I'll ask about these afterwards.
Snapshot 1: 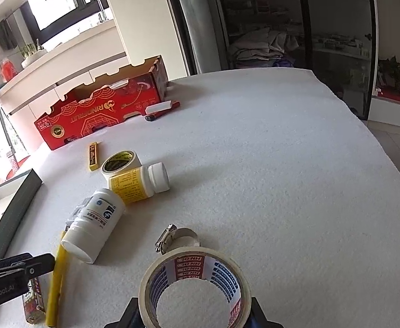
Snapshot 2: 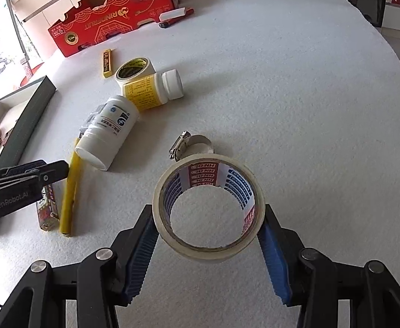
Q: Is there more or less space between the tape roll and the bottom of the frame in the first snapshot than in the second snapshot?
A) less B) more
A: A) less
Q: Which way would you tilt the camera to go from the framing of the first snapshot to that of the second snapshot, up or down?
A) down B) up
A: A) down
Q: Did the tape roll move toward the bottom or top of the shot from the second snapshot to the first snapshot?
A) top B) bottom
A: B) bottom
